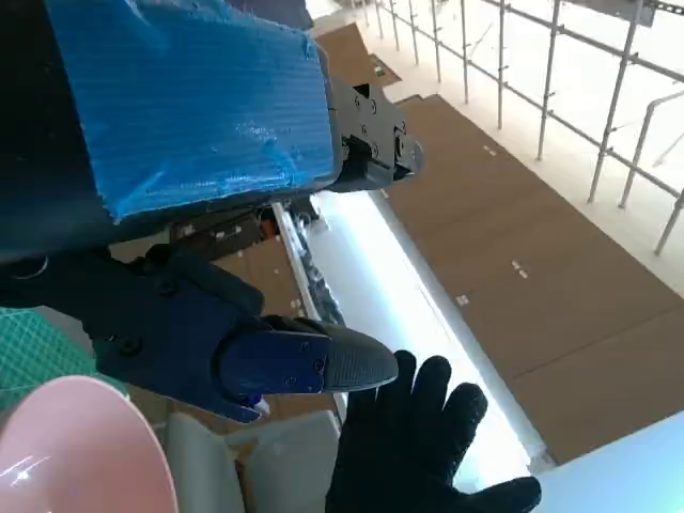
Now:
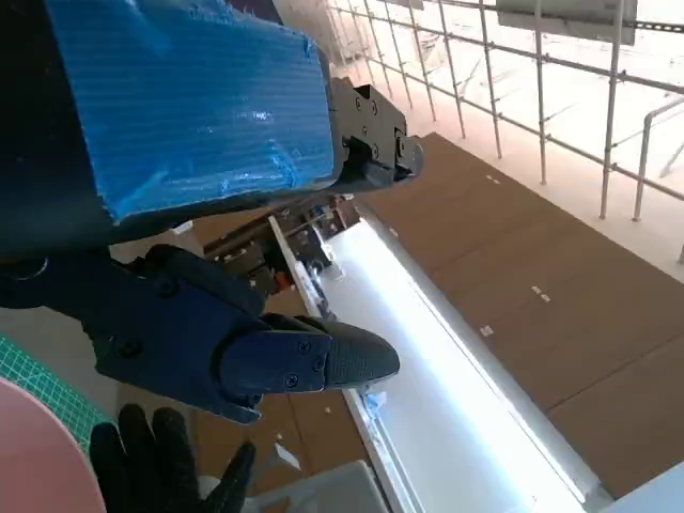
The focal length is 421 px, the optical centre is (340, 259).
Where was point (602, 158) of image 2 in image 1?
[599, 141]
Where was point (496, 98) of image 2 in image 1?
[504, 66]
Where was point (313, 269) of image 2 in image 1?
[300, 222]
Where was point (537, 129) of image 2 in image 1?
[540, 104]
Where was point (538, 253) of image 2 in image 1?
[522, 230]
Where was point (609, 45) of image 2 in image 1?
[627, 24]
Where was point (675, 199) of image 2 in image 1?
[663, 190]
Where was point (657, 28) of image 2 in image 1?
[677, 11]
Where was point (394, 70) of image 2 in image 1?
[404, 21]
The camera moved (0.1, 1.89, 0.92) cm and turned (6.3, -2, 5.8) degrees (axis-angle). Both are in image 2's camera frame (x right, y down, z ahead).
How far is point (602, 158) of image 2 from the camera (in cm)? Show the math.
Match in image 1: (599, 141)
Lens distortion: small
Corrected for the turn = (599, 141) rotated by (-6.3, 2, -5.8) degrees = (601, 162)
Shift in y = 162 - 158 = 4 px, too small to triangulate
Estimated depth: about 275.9 cm
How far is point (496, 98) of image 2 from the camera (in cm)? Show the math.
Match in image 1: (504, 66)
Lens distortion: small
Corrected for the turn = (504, 66) rotated by (-6.3, 2, -5.8) degrees = (496, 102)
Shift in y = 102 - 98 = 4 px, too small to triangulate
Estimated depth: about 345.3 cm
